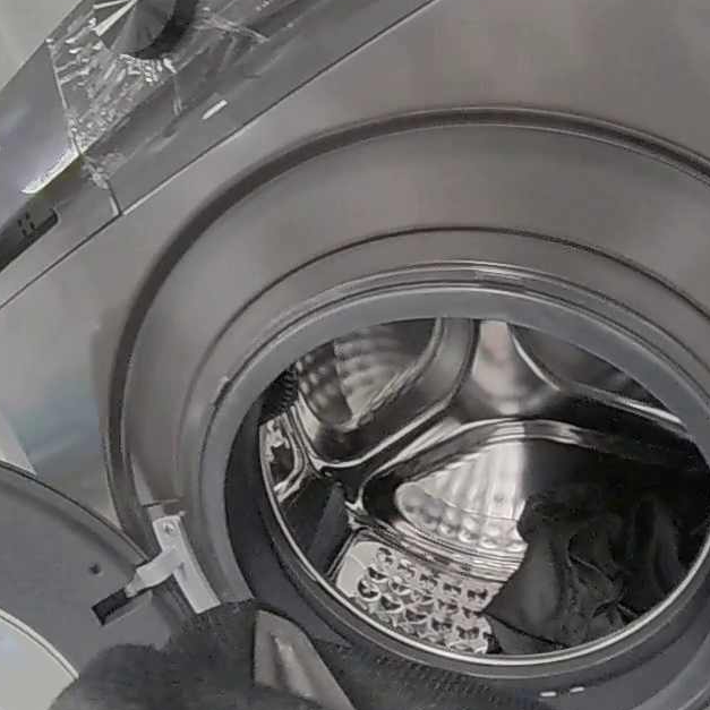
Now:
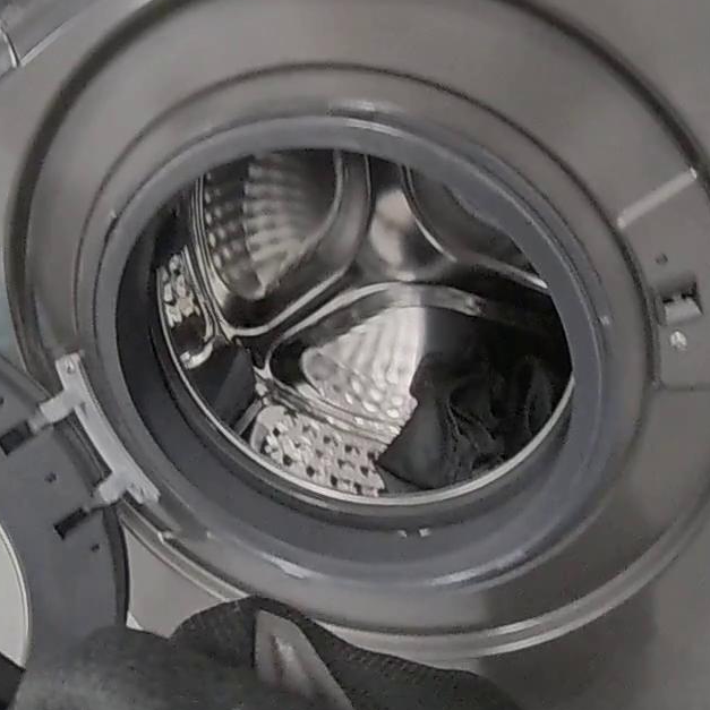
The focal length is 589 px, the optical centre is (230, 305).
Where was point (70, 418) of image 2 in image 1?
[169, 582]
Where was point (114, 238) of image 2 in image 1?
[226, 403]
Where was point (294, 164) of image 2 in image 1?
hidden
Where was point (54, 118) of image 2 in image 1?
[159, 273]
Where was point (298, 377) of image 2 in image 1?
[393, 512]
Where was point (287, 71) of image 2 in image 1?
[422, 233]
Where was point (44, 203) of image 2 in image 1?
[146, 358]
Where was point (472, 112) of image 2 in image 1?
[628, 277]
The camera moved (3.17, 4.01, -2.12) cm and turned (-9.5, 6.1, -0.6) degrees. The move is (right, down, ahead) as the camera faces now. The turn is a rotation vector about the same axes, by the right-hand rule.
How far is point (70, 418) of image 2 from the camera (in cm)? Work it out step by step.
In image 1: (169, 582)
Lens distortion: too large to triangulate
Depth ~ 43.0 cm
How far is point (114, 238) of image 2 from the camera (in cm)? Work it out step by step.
In image 1: (226, 403)
Lens distortion: small
With the camera's turn undone = (226, 403) rotated by (9.5, -6.1, 0.6) degrees = (163, 304)
Parallax in y = 304 - 238 = 66 px
Pixels from centre = 304 - 305 = -1 px
Depth = (focal length * move down - pixels from centre * move ahead) / parallax = (589 * 4.01 - (-1) * (-2.12)) / 66 = (2361.89 - 2.12) / 66 = 2359.77 / 66 = 35.8 cm
